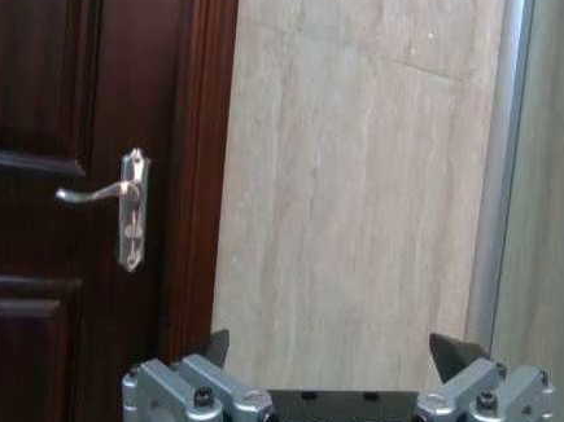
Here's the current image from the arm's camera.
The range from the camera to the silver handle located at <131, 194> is 27.9 inches.
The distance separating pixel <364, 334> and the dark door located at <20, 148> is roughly 24.1 inches.
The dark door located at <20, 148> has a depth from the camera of 26.6 inches.
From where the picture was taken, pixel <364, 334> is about 30.0 inches away.
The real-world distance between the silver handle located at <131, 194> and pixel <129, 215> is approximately 1.1 inches.
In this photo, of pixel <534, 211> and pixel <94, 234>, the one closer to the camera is pixel <94, 234>.
